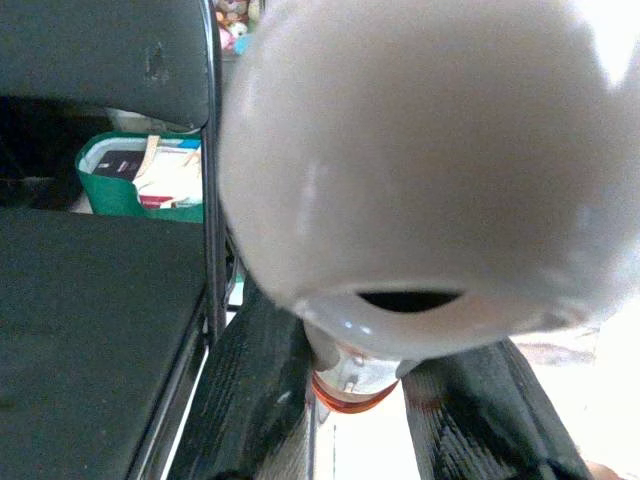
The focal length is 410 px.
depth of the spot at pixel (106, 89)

It's about 378 mm away.

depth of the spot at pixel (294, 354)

It's about 65 mm away.

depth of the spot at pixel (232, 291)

It's about 466 mm away.

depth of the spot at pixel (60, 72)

It's about 376 mm away.

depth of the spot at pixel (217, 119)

It's about 380 mm away.

